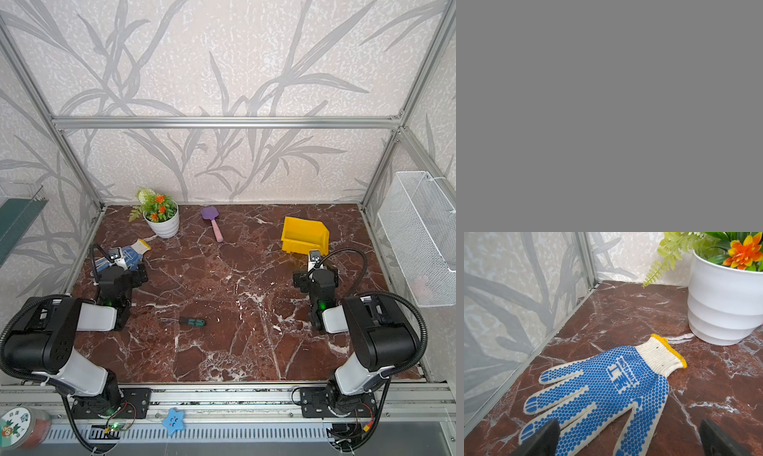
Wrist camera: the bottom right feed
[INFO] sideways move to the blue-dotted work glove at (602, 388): left: 1.4 inches
